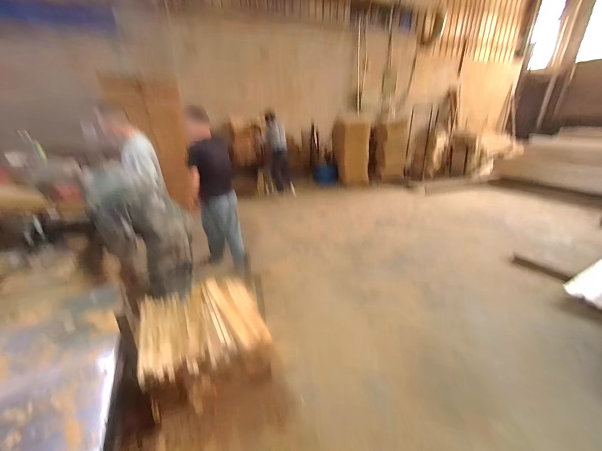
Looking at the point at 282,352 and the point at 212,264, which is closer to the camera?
the point at 282,352

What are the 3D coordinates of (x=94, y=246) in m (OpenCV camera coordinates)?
(-1.395, 0.141, 1.731)

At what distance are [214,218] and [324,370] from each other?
168.3 centimetres

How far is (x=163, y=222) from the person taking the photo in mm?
1572

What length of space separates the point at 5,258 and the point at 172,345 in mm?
990

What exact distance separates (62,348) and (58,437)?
15.25 inches

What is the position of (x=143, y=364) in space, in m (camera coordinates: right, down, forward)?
(-0.688, 0.609, 1.122)

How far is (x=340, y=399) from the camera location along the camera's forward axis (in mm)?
1552

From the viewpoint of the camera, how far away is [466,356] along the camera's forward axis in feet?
6.534

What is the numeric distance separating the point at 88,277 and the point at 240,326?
1.181 meters

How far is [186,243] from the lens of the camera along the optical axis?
1.760m

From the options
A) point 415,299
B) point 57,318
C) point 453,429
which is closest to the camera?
point 57,318

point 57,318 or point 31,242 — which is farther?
point 31,242

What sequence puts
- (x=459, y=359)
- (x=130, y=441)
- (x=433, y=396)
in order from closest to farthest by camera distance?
1. (x=130, y=441)
2. (x=433, y=396)
3. (x=459, y=359)

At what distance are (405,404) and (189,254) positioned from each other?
169.0 centimetres

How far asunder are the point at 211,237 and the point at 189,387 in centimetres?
162.6

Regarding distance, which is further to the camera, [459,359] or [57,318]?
[459,359]

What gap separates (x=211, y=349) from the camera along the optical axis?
119.8 centimetres

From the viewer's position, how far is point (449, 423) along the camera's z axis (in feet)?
4.895

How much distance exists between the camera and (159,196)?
159.1 cm

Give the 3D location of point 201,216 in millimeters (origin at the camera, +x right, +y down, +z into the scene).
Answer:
(-990, -87, 2542)

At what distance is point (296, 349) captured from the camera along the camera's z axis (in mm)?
1862

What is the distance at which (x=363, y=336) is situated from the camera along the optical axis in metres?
1.985
